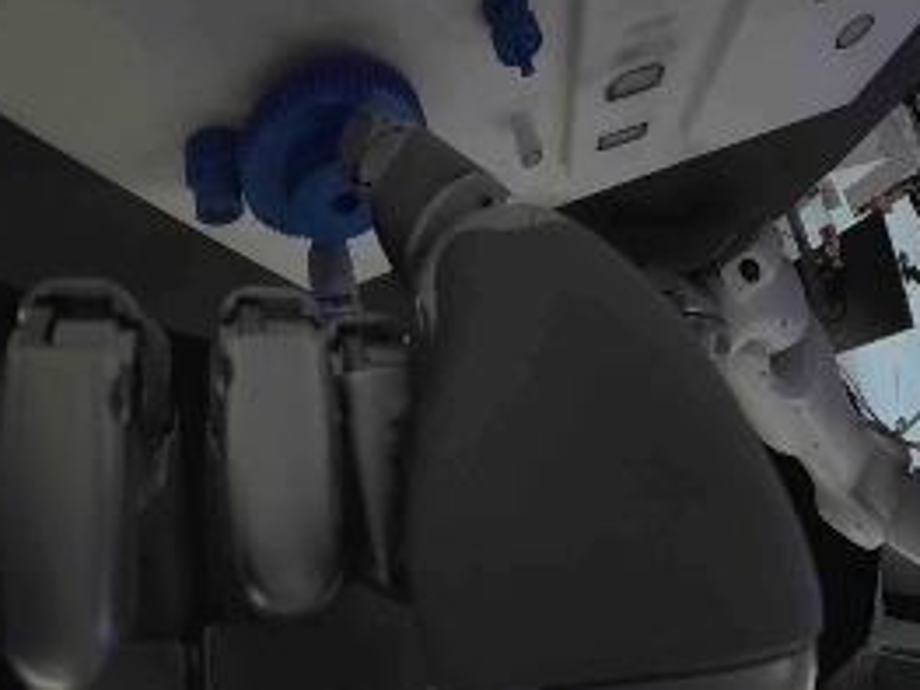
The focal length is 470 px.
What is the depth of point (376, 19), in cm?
12.1
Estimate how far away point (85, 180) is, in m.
0.137
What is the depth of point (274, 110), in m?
0.124
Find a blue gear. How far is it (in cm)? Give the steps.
Location: (288, 148)
Opposite edges: (280, 228), (368, 57)
Size in the image = √((368 − 280)² + (228 − 57)²) = 192 px
Real size ≈ 5.9 cm
Distance = focal length × real size ÷ size in the image = 470 × 5.9 ÷ 192 = 14.4 cm
